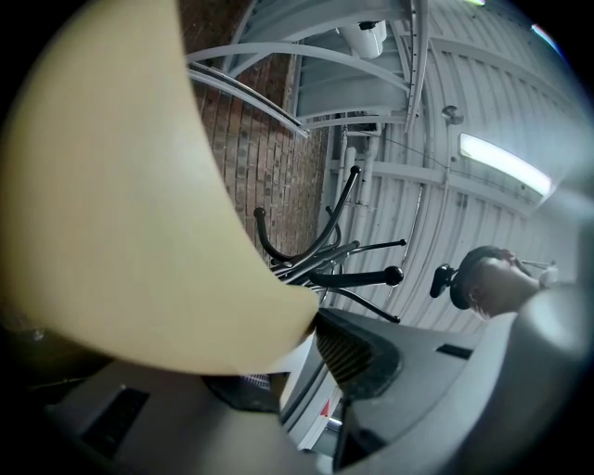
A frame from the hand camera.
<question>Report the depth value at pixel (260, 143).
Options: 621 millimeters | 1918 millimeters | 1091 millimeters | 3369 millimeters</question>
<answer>621 millimeters</answer>
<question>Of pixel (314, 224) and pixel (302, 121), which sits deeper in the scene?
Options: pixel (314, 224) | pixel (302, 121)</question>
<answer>pixel (314, 224)</answer>
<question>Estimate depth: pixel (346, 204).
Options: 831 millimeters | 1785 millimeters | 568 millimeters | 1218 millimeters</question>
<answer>1218 millimeters</answer>
